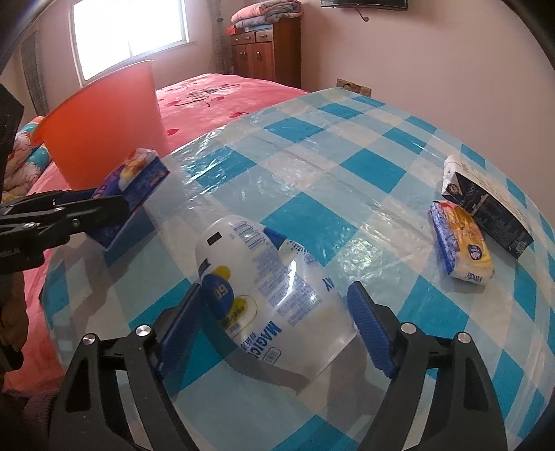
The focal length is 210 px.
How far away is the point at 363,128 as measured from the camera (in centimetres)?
25.3

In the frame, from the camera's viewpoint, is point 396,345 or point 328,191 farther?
point 328,191

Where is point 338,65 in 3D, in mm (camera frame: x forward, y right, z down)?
(1318, 488, -1295)

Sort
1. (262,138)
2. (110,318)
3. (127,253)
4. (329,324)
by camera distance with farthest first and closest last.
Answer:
(262,138)
(127,253)
(110,318)
(329,324)

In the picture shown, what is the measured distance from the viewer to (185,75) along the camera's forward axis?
196.5 centimetres

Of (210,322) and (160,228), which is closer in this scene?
(210,322)

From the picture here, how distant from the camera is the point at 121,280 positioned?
0.411 feet

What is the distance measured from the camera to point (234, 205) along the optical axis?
0.167 meters

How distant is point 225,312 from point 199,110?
765 mm

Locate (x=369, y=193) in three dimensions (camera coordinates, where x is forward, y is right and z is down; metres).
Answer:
(0.172, 0.080, -0.028)

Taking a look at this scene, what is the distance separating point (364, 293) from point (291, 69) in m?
2.145

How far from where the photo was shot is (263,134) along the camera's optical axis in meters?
0.237

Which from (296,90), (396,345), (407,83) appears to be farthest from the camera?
(407,83)

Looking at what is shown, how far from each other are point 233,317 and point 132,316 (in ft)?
0.275

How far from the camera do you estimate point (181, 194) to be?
0.585ft

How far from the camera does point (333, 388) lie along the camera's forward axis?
0.085 metres

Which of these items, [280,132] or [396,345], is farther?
[280,132]

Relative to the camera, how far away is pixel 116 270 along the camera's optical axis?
130mm

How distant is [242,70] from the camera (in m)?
1.932

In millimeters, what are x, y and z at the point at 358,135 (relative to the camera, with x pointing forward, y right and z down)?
(239, 102, -114)

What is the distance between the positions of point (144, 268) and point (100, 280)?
1.89 inches

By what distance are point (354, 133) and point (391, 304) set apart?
0.698 ft

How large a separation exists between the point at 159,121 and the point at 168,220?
199 millimetres
